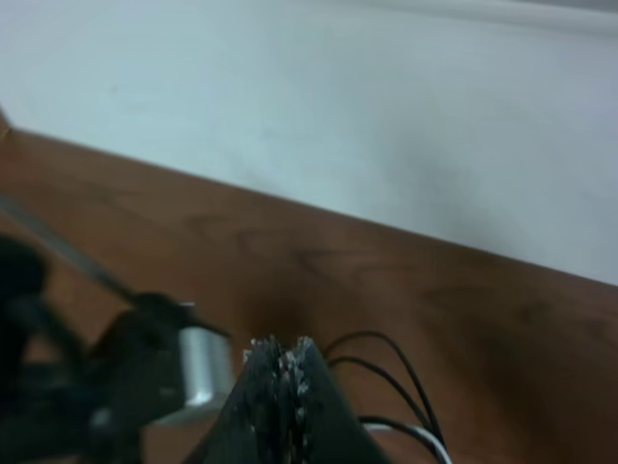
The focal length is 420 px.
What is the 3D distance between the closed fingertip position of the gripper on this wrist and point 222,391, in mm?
137

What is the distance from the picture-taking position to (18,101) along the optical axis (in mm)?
779

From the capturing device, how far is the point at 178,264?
66.9 cm

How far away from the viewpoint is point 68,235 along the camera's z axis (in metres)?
0.703

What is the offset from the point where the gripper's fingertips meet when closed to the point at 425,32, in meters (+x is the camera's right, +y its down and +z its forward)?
(0.131, -0.247, 0.360)

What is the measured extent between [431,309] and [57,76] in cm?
72.5

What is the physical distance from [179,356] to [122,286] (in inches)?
18.99

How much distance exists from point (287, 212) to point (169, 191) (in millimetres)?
228

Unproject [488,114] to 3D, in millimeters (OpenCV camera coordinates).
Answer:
(209, -138, 503)

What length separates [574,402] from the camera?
0.554 meters

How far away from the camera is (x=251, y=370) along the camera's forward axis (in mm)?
79

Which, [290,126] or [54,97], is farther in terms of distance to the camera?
[54,97]

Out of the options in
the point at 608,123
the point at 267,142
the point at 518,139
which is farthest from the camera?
the point at 267,142

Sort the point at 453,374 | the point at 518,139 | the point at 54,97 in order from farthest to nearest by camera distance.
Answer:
the point at 54,97 → the point at 453,374 → the point at 518,139

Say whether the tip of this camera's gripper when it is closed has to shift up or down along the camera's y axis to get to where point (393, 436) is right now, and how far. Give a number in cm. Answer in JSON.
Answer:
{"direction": "down", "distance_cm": 21.9}

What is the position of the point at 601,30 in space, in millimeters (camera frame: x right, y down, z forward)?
(273, -188, 408)

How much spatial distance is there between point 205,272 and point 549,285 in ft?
1.729

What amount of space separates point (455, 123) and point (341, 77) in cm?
15.0

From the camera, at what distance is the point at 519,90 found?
1.550 feet

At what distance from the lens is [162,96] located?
0.644 metres

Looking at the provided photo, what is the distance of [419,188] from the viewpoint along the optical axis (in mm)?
625

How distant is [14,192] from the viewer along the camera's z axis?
0.762m

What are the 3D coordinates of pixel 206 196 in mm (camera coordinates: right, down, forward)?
(-189, -65, 757)

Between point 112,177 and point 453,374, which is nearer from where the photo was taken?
point 453,374

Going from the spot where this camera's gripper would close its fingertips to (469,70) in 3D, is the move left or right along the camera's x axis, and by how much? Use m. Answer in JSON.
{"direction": "right", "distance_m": 0.183}

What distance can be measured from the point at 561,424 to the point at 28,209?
90.1 cm
